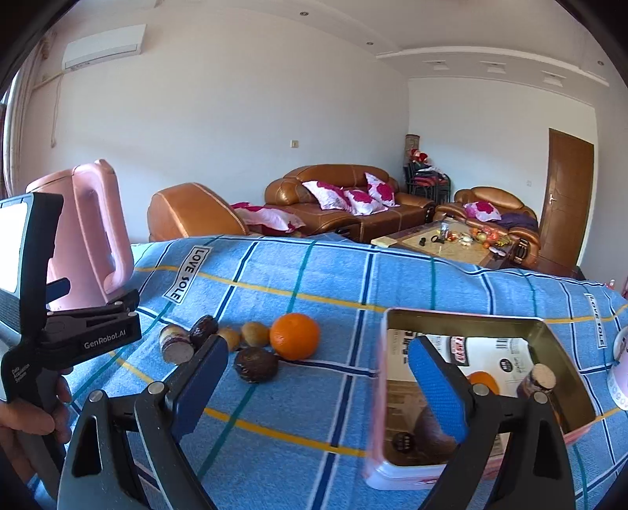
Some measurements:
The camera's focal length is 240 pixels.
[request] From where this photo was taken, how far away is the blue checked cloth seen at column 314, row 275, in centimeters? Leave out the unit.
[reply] 28.7
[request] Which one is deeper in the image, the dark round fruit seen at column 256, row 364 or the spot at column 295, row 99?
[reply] spot at column 295, row 99
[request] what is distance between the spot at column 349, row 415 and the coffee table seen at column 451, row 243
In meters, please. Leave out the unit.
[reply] 1.626
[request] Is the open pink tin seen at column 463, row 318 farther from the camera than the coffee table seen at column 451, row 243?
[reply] no
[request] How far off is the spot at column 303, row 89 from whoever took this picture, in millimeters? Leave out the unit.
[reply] 2238
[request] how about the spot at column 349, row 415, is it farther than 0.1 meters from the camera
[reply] yes
